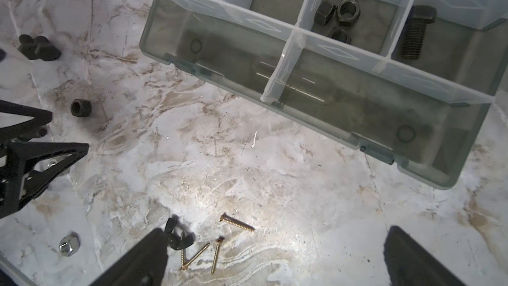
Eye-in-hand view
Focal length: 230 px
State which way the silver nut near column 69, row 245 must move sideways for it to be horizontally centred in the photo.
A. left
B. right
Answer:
B.
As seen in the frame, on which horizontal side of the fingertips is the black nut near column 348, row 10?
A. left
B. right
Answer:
B.
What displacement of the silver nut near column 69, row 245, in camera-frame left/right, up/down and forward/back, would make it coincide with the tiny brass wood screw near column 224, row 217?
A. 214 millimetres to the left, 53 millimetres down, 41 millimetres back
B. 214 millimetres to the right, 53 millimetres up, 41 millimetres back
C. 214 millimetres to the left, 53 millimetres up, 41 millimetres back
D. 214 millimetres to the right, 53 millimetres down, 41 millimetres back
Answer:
B.
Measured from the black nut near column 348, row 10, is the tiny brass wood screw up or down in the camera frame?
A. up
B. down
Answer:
B.
